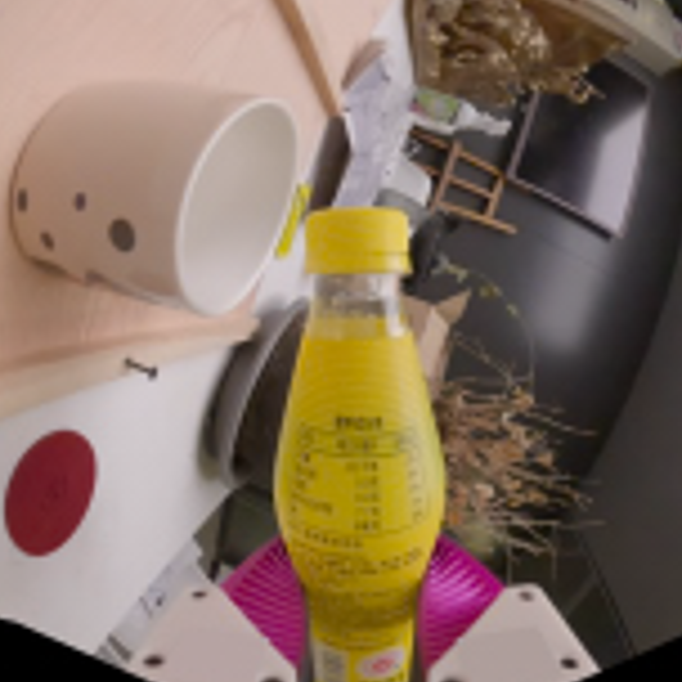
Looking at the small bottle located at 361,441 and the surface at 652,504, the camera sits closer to the small bottle located at 361,441.
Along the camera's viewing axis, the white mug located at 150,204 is 9 cm out.
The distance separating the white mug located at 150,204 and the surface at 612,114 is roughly 313 cm.
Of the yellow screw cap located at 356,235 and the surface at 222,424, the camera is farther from the surface at 222,424.
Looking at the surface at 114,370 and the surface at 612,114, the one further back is the surface at 612,114.
